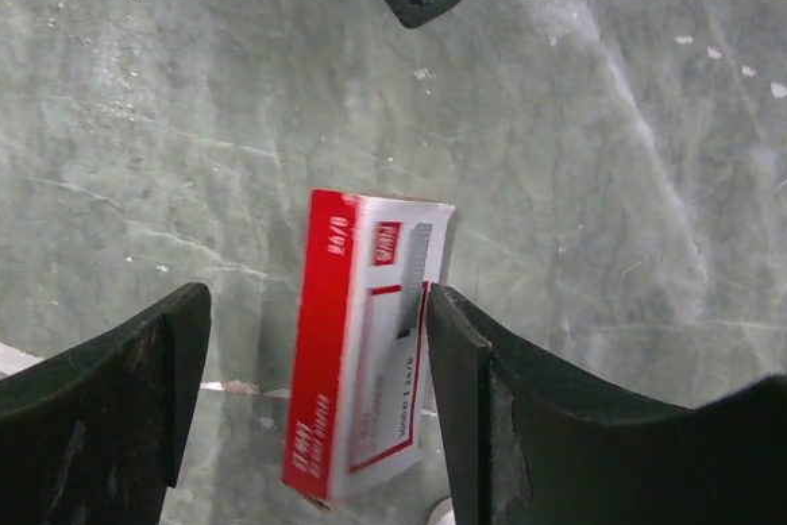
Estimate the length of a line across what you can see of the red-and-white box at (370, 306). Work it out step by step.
Actual span ≈ 6.8 cm
Edges: (350, 494), (382, 197)
Span in pixels = √((382 − 350)² + (494 − 197)²) = 299 px
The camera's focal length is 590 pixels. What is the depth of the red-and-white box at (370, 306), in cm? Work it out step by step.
Distance = focal length × actual span ÷ span in pixels = 590 × 6.8 ÷ 299 = 13.4 cm
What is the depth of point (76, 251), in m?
0.161
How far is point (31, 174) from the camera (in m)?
0.159
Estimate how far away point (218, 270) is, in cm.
16.2
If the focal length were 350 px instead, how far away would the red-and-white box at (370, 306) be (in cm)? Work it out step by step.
Distance = focal length × actual span ÷ span in pixels = 350 × 6.8 ÷ 299 = 8.0 cm
